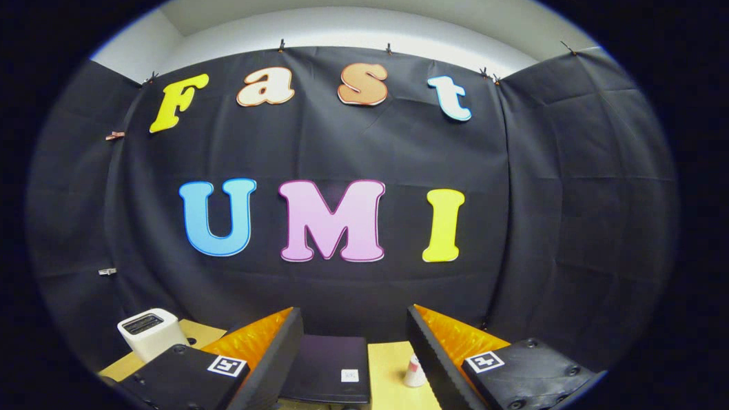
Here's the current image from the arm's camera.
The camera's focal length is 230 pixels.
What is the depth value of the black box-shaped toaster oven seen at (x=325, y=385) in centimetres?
It's about 25 centimeters away.
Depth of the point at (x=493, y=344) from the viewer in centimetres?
About 8 centimeters.
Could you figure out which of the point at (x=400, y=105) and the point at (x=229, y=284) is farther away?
Looks like the point at (x=400, y=105).
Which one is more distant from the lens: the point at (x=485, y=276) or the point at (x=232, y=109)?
I think the point at (x=485, y=276).
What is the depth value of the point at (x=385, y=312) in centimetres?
Close to 77 centimeters.
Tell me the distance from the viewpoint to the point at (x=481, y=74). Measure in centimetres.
Its depth is about 87 centimeters.
